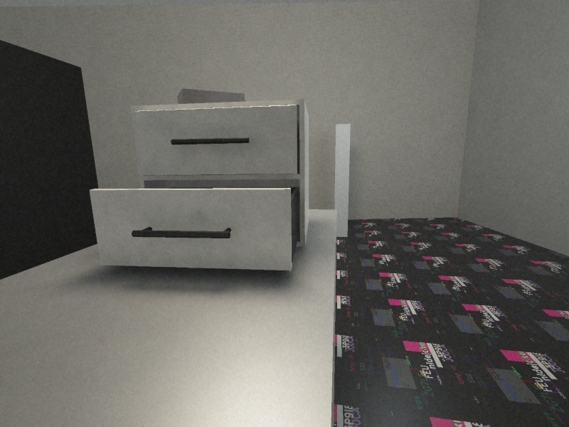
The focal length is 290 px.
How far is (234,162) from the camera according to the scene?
23.93 inches

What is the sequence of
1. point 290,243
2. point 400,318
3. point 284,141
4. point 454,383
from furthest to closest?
1. point 400,318
2. point 454,383
3. point 284,141
4. point 290,243

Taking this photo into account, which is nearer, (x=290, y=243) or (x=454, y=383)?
(x=290, y=243)

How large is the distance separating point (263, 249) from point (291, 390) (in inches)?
9.79

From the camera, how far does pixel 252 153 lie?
60.0 centimetres

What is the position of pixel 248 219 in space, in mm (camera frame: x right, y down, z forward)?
(-58, 10, 468)

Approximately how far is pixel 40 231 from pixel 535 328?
2921 millimetres

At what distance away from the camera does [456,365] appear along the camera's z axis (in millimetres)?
1133

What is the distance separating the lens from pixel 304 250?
0.611 meters

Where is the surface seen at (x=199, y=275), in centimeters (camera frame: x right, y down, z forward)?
(-14.6, 10.6, 49.5)

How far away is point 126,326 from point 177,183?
521mm

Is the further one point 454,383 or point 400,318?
point 400,318

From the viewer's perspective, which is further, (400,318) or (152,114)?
(400,318)

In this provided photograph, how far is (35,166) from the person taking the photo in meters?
1.901

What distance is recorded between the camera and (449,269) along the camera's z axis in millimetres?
2070

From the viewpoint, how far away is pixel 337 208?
9.433 feet

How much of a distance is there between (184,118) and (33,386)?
1.617 feet

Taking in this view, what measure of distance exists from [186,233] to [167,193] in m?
0.081

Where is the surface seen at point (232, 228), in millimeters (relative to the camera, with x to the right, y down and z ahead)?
(-86, 24, 474)

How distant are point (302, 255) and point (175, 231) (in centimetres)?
25.4

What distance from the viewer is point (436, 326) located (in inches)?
54.80

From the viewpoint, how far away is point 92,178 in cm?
234.6

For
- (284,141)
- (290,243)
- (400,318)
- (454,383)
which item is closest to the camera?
(290,243)
